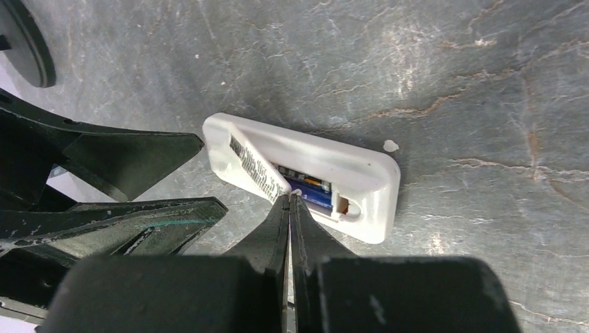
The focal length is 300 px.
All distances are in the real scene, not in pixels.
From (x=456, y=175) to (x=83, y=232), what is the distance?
16.4 cm

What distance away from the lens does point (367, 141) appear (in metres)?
0.149

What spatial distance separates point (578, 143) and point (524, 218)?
0.118ft

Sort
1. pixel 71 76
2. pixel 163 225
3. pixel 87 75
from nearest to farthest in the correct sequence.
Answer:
1. pixel 163 225
2. pixel 87 75
3. pixel 71 76

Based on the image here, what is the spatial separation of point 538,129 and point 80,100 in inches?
16.85

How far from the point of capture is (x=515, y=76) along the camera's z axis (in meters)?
0.103

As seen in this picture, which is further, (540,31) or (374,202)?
(374,202)

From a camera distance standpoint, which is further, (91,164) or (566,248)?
(91,164)

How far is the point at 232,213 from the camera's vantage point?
0.260m

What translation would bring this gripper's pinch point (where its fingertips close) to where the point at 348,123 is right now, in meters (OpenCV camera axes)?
(0.029, -0.039, 0.002)

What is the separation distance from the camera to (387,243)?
6.75 inches

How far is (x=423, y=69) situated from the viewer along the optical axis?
119mm

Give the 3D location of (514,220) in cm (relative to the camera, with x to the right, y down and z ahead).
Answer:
(9.2, 2.2, 12.4)

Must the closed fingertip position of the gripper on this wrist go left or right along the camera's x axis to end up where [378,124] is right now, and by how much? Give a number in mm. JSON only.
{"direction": "right", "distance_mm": 42}

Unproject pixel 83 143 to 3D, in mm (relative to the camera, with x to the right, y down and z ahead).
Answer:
(-131, -15, 186)

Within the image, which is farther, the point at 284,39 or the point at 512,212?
the point at 284,39

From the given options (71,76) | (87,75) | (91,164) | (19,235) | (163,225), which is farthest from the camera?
(71,76)

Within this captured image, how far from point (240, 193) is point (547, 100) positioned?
0.193m

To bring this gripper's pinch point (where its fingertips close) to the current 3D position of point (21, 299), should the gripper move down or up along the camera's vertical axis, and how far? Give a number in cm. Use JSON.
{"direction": "down", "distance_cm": 3.6}

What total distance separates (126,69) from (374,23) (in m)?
0.226

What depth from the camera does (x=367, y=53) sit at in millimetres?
129

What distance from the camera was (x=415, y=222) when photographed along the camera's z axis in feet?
0.505

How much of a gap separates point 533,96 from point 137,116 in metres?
0.297

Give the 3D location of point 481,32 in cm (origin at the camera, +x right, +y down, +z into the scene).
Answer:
(6.5, -4.6, 10.3)

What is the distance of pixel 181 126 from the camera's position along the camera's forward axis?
24.5cm

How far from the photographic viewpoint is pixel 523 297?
13.7 cm

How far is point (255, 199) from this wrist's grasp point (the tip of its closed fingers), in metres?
0.085
